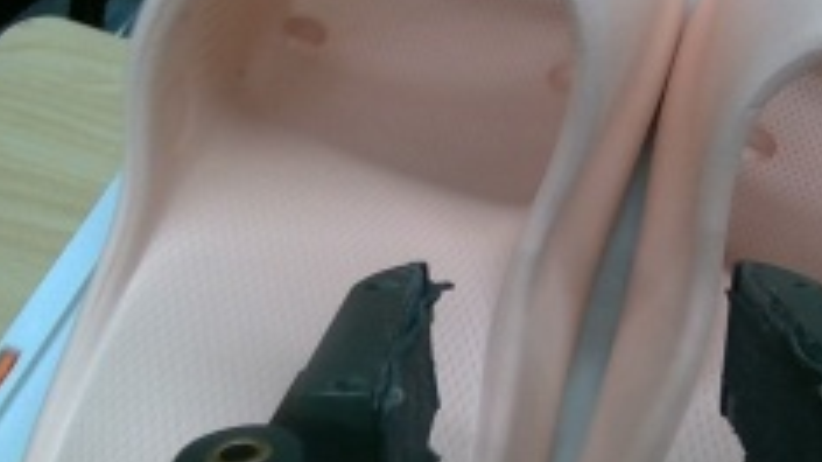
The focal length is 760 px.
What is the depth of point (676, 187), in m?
0.143
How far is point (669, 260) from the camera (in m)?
0.135
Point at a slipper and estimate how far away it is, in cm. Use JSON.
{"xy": [404, 40], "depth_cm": 18.1}
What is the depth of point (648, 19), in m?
0.160
